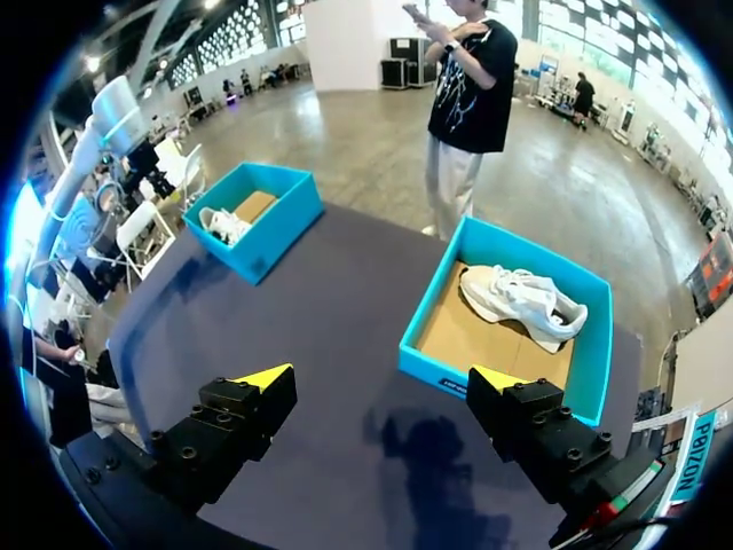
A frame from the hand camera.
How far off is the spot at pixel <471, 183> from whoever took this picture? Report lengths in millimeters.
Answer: 1063
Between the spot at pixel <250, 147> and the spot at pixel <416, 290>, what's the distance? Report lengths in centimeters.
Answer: 390.5
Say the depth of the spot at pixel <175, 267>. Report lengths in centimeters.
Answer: 63.2
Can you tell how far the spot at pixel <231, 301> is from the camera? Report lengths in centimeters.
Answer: 54.2
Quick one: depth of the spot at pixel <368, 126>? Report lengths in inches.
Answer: 112.9
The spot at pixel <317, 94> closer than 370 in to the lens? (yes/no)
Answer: yes
